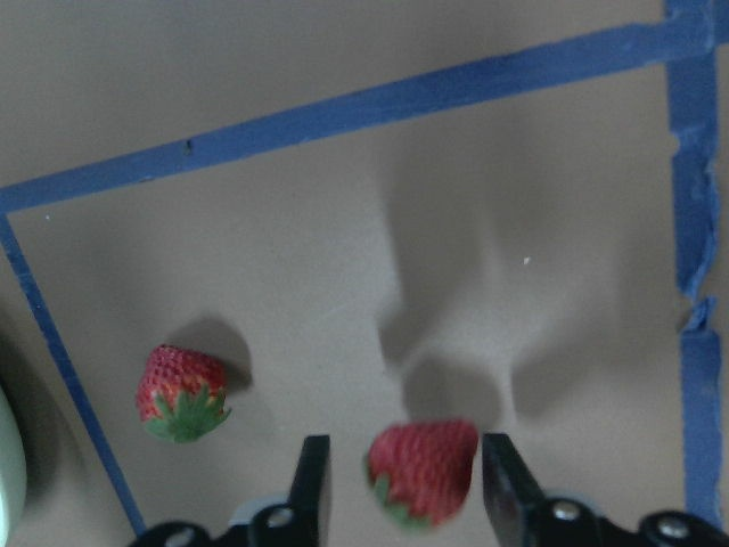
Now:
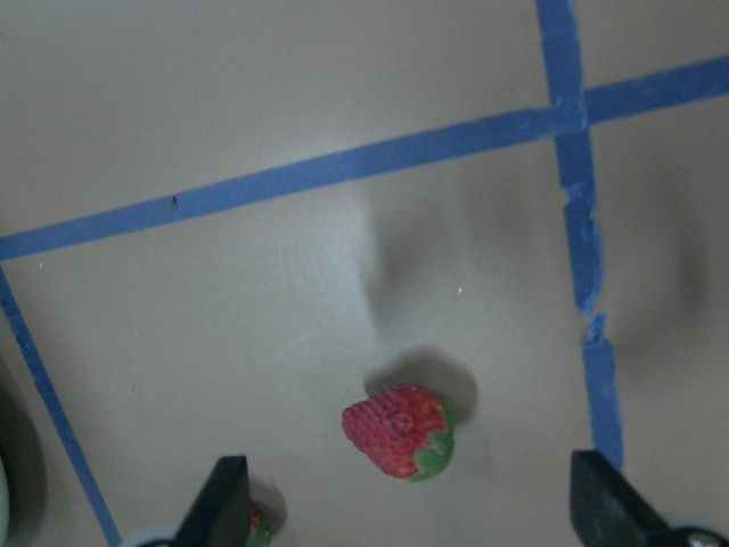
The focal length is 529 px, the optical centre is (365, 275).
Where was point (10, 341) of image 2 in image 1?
[21, 300]
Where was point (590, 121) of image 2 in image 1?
[718, 40]
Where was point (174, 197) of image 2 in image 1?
[189, 142]
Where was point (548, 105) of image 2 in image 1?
[660, 19]
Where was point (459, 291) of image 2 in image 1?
[525, 261]
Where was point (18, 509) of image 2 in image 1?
[37, 475]
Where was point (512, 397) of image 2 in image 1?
[582, 393]
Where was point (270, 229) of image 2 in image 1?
[297, 181]
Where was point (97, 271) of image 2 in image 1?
[107, 227]
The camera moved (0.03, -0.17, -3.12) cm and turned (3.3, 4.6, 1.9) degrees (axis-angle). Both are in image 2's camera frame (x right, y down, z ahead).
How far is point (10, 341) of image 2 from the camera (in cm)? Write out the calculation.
Same point in image 1: (21, 300)
Lens distortion: small
With the camera's turn undone = (21, 300) rotated by (-3.3, -4.6, -1.9) degrees = (-43, 346)
Parallax in x = -43 - 10 = -53 px
Pixels from centre = -43 - 365 = -408 px
Depth = (focal length * move right - pixels from centre * move ahead) / parallax = (529 * 0.03 - (-408) * (-3.12)) / (-53) = (15.87 - 1272.96) / (-53) = -1257.09 / (-53) = 23.7 cm
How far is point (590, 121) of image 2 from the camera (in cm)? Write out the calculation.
Same point in image 1: (718, 40)
Lens distortion: small
With the camera's turn undone = (718, 40) rotated by (-3.3, -4.6, -1.9) degrees = (646, 76)
Parallax in x = 646 - 590 = 56 px
Pixels from centre = 646 - 365 = 281 px
Depth = (focal length * move right - pixels from centre * move ahead) / parallax = (529 * 0.03 - 281 * (-3.12)) / 56 = (15.87 - (-876.72)) / 56 = 892.59 / 56 = 15.9 cm
